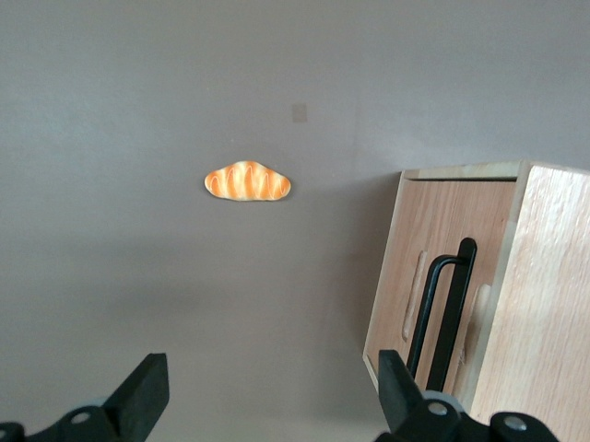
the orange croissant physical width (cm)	6.1
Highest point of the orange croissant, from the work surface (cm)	3.7
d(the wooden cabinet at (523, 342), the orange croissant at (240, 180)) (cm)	41.5
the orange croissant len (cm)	13.0
